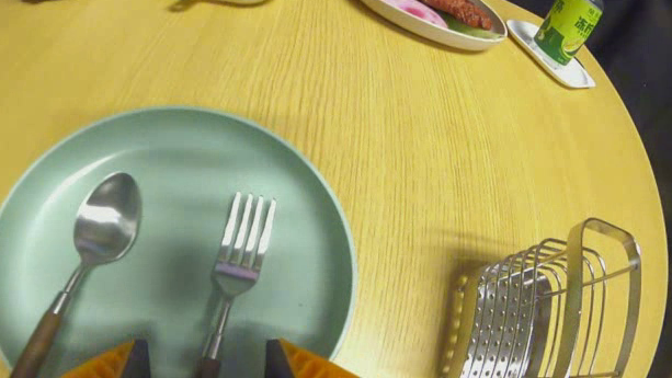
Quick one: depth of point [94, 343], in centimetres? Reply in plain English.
The distance from the camera to point [94, 343] is 13.8 cm.
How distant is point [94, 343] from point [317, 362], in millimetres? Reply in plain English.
In the real scene, point [317, 362] and point [94, 343] are separated by 118 mm, point to point.
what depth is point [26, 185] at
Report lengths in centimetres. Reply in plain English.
Along the camera's viewing axis, point [26, 185] is 15.0 cm out.
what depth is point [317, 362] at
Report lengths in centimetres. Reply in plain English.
Looking through the camera, point [317, 362] is about 12.2 cm away.
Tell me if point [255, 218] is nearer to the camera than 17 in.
yes
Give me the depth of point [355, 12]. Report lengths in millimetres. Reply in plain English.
Along the camera's viewing axis, point [355, 12] is 344 mm out.
